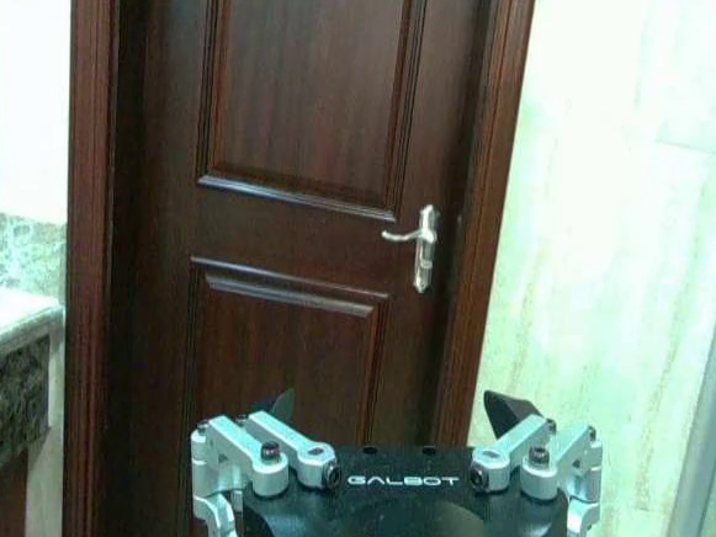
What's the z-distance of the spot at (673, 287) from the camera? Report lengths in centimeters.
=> ~77.5 centimetres
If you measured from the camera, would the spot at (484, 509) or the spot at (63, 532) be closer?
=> the spot at (484, 509)
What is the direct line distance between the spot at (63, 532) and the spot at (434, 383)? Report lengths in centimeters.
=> ~76.4 centimetres
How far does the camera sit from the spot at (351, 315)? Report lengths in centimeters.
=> ~86.7 centimetres
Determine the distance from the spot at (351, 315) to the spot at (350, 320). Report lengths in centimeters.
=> ~0.9 centimetres
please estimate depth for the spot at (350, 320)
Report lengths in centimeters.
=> ~86.8 centimetres
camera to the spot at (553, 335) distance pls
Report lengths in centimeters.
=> ~78.2 centimetres
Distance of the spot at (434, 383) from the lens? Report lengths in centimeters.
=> ~81.7 centimetres
